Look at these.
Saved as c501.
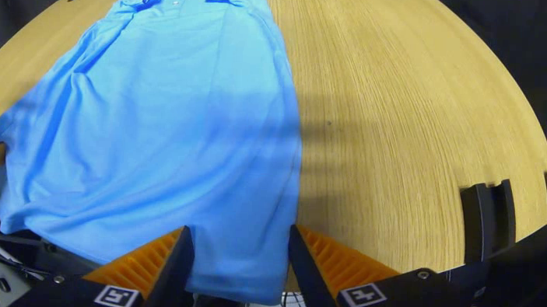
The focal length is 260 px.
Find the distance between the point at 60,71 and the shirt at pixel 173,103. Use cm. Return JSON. {"estimate_cm": 18.2}
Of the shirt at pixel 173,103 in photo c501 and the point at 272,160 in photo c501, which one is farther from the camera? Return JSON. {"estimate": "shirt at pixel 173,103 in photo c501"}
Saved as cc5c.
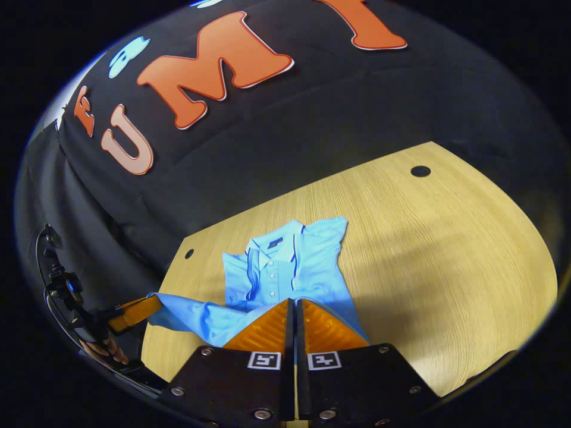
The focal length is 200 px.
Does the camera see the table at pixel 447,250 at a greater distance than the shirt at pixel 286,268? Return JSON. {"estimate": false}
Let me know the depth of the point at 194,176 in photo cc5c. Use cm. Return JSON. {"estimate_cm": 56.1}
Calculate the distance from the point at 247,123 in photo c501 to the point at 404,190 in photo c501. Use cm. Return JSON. {"estimate_cm": 12.6}
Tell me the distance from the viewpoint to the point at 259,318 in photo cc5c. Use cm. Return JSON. {"estimate_cm": 10.7}
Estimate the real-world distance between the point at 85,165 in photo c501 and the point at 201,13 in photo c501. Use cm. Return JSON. {"estimate_cm": 25.8}
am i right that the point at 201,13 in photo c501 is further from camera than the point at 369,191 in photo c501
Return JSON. {"estimate": true}
